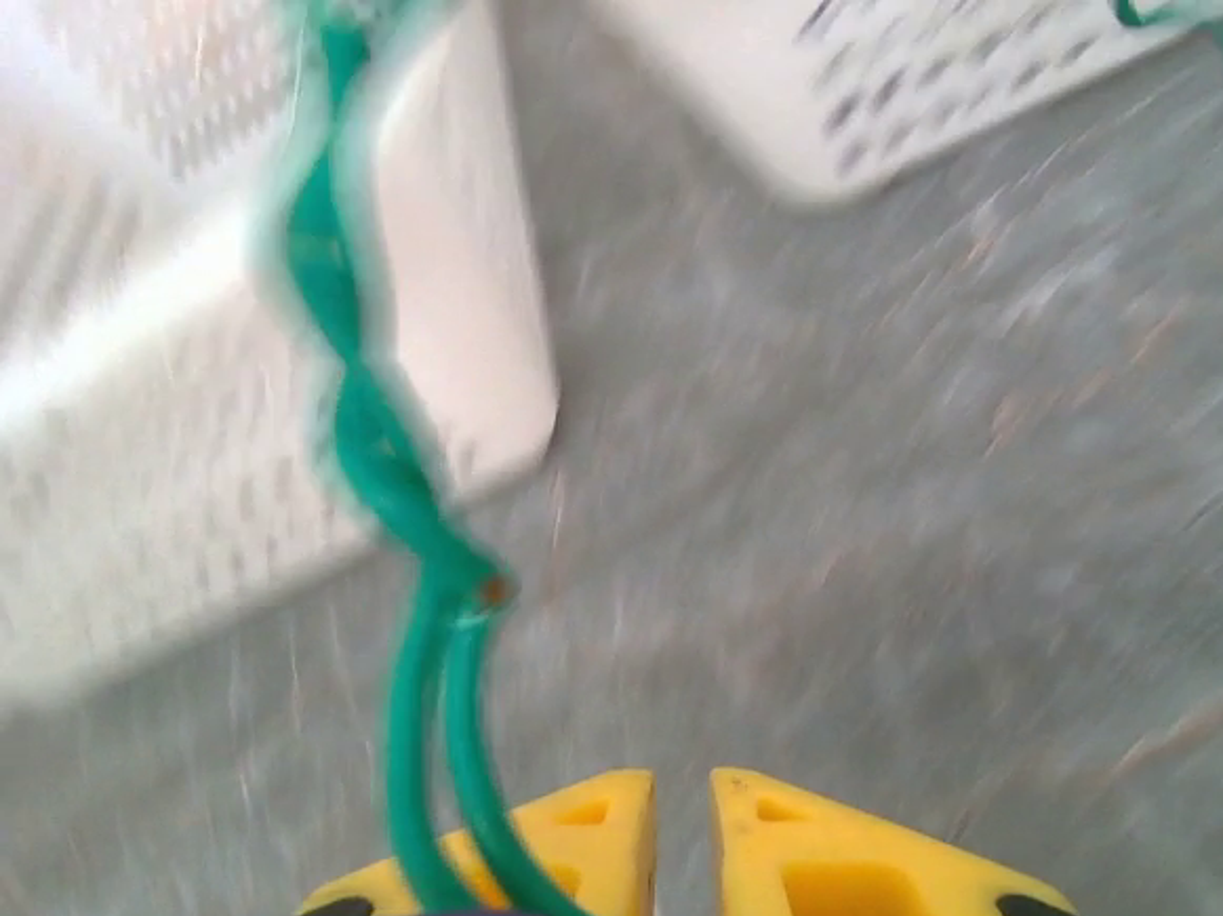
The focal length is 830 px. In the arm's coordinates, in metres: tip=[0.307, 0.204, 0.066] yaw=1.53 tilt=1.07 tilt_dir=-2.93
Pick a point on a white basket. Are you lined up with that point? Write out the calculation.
White basket: pixel (165, 504)
Going straight down, the gripper lands at: (832, 875)
Offset right in the picture ~ -0.119 m
Offset up in the picture ~ 0.070 m
Picture right, in the arm's axes = (cos(yaw), sin(yaw)) = (cos(1.53), sin(1.53)) = (0.041, 0.999)
Picture up, in the arm's axes = (-sin(yaw), cos(yaw)) = (-0.999, 0.041)
Move = offset right * picture right + offset up * picture up = -0.119 * (0.041, 0.999) + 0.070 * (-0.999, 0.041) = (-0.075, -0.116) m
Goal = tip + move = (0.307, 0.204) + (-0.075, -0.116) = (0.232, 0.088) m
Distance to move = sqrt((-0.075)**2 + (-0.116)**2) = 0.138 m
Lined up (within 0.02 m)? 0.138 >= 0.02, so no
